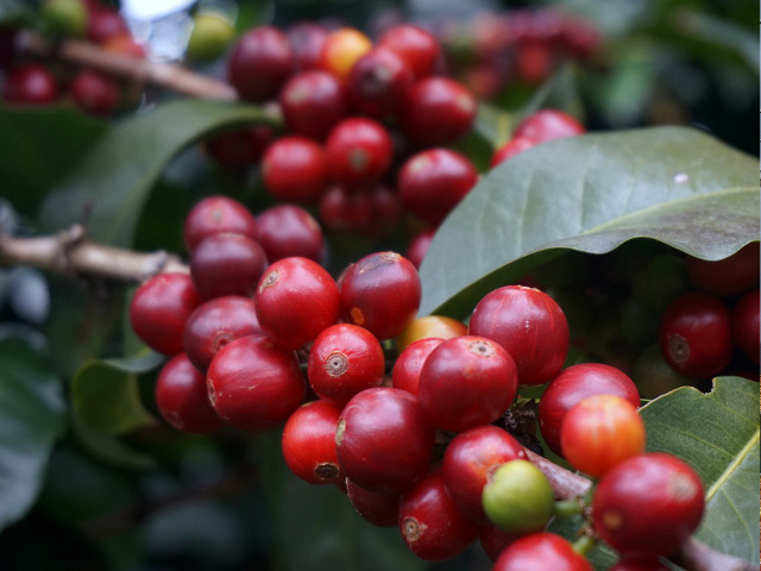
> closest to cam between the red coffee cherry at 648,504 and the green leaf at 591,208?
The red coffee cherry.
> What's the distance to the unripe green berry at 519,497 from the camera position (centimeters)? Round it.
15 cm.
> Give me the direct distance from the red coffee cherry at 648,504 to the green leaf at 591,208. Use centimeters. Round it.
8 cm.
